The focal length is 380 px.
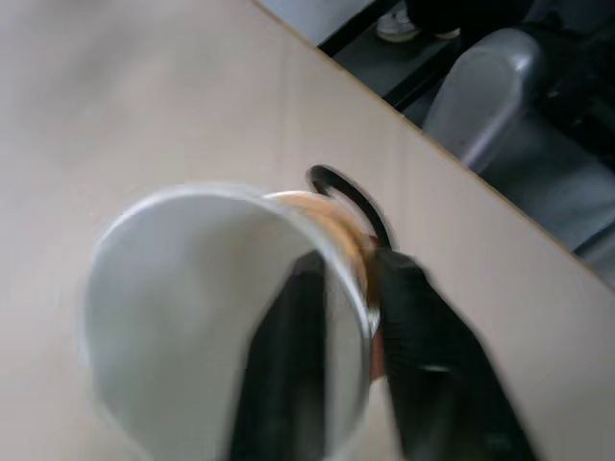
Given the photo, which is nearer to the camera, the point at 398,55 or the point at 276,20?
the point at 276,20

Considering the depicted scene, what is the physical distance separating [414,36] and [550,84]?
718mm

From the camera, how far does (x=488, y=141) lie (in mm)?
386

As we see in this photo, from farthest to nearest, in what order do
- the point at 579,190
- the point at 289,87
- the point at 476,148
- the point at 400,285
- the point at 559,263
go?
1. the point at 579,190
2. the point at 476,148
3. the point at 289,87
4. the point at 559,263
5. the point at 400,285

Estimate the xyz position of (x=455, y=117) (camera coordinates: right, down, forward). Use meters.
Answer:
(0.153, -0.119, 0.391)

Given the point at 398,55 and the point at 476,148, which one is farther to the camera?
the point at 398,55

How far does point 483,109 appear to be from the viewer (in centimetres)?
36.5

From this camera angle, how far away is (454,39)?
93.6 cm

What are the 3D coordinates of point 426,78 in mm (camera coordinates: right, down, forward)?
(296, -384, 935)

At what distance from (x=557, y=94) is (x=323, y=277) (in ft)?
1.242

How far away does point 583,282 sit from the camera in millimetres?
225

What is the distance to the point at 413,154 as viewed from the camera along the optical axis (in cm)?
26.5

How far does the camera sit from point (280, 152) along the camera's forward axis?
0.941 feet

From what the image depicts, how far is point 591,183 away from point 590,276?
32.90 inches

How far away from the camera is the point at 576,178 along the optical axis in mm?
890

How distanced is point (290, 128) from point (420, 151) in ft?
0.321

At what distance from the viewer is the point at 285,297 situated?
75 mm

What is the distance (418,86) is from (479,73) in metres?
0.637

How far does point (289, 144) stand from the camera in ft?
0.940

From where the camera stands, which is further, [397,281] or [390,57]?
[390,57]

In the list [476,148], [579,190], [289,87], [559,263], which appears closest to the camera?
[559,263]

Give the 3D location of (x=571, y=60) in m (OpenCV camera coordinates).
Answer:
(0.233, -0.152, 0.329)

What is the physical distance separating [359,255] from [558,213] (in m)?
0.984
